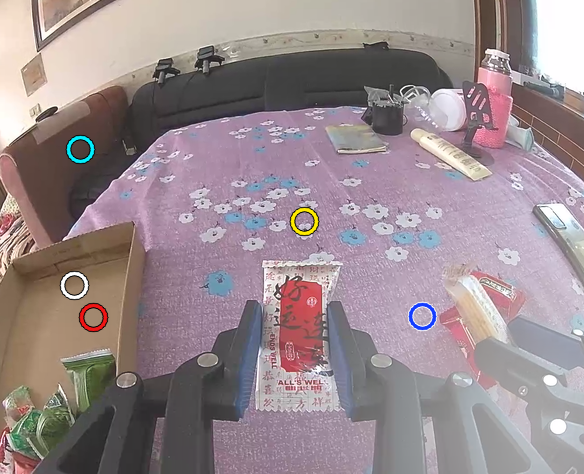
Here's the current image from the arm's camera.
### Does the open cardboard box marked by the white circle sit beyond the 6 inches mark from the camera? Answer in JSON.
{"result": true}

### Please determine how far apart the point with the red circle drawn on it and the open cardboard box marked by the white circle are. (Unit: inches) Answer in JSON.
{"result_in": 2.4}

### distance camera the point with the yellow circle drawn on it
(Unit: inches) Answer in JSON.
{"result_in": 10.8}

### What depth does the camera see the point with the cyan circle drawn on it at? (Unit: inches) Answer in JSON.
{"result_in": 41.0}

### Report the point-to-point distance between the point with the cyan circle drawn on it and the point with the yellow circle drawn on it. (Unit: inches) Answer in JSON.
{"result_in": 55.8}

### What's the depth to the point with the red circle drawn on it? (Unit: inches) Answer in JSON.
{"result_in": 7.6}

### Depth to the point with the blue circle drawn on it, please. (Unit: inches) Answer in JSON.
{"result_in": 7.1}

